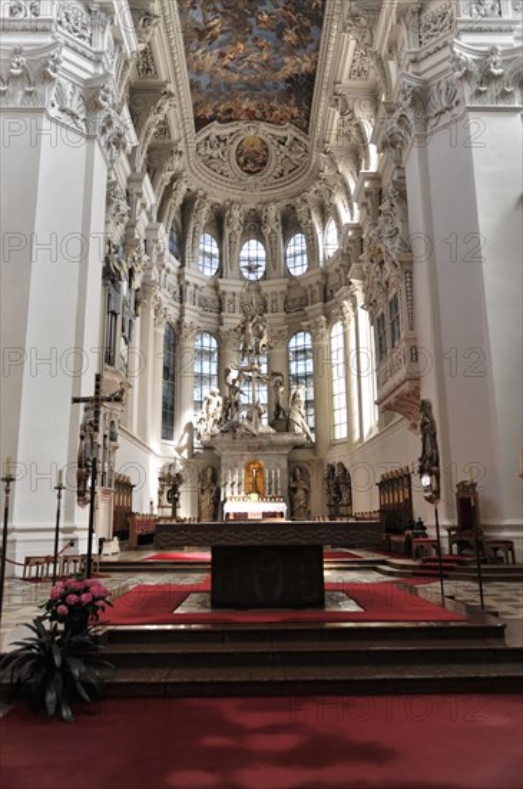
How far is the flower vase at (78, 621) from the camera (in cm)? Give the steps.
Edge pixels: (76, 610), (76, 635)
True size ≈ 20.0 cm
Apparent size = 635 − 610 = 25 px
Focal length ≈ 600 px
Distance from the camera = focal length × true size ÷ apparent size = 600 × 20.0 ÷ 25 = 480.0 cm
